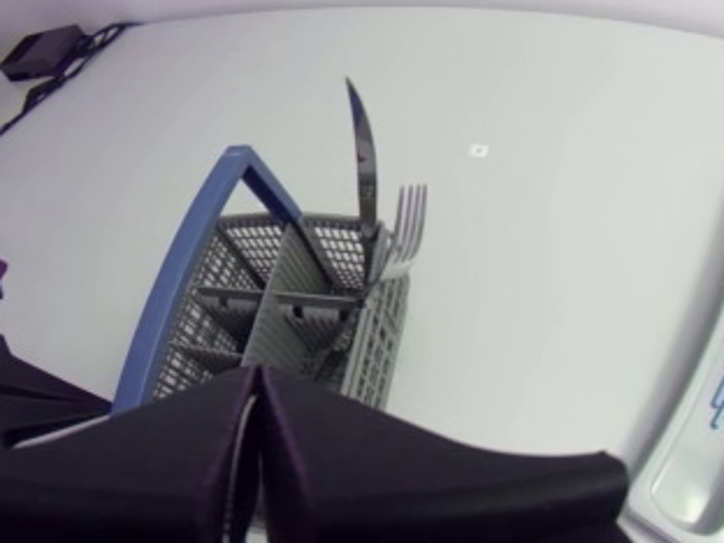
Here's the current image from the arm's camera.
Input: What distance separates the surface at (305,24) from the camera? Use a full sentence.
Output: The surface at (305,24) sits 0.742 meters from the camera.
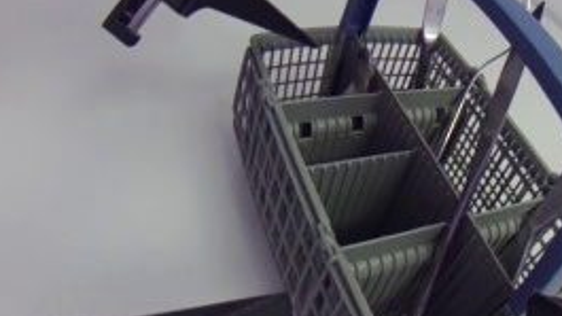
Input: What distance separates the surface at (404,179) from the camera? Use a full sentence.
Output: The surface at (404,179) sits 0.275 meters from the camera.
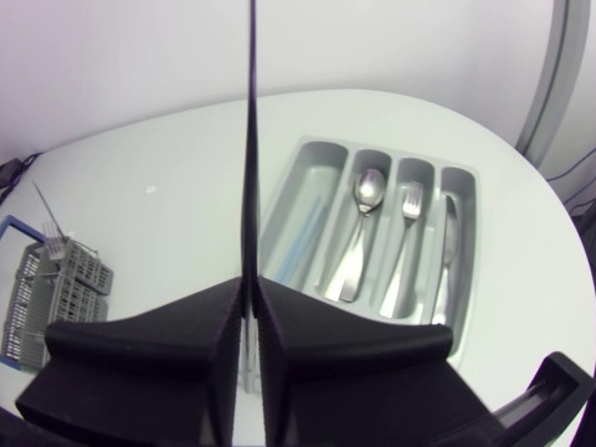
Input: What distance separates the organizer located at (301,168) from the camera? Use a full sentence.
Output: The organizer located at (301,168) sits 0.433 meters from the camera.
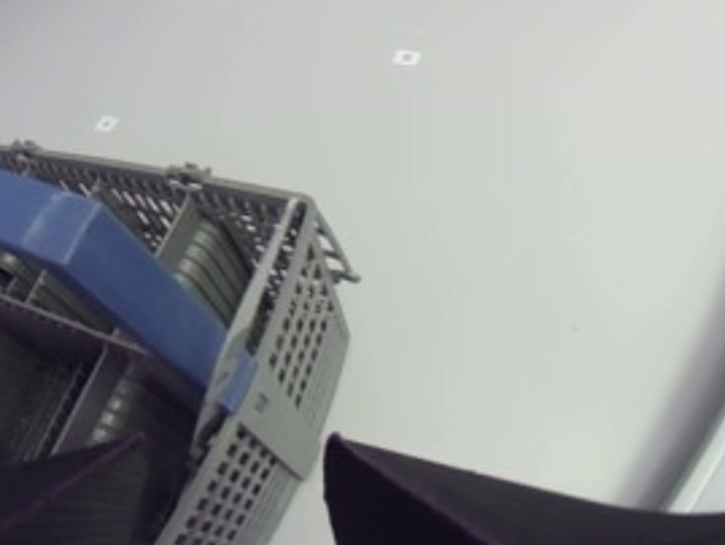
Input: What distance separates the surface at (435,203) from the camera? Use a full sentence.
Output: The surface at (435,203) sits 0.358 meters from the camera.
